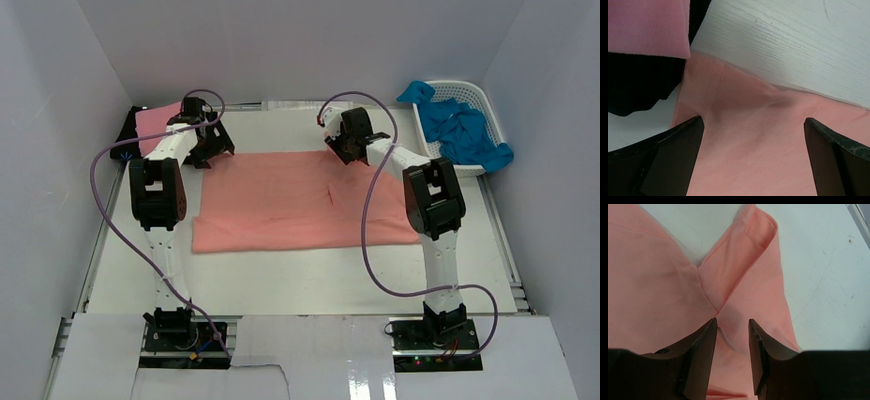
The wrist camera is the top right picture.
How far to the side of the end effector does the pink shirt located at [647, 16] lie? 39 millimeters to the left
